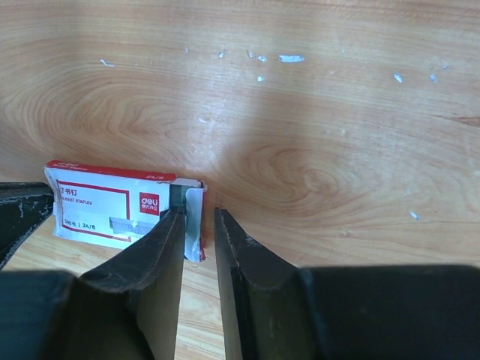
Straight-line range from the fingertips to the box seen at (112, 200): 4.0 cm.
